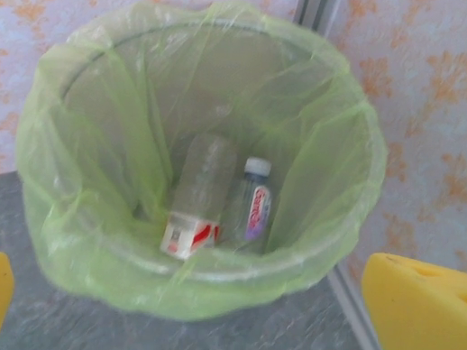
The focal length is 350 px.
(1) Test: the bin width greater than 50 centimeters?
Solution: no
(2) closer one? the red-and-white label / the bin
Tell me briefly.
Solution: The bin sits closer.
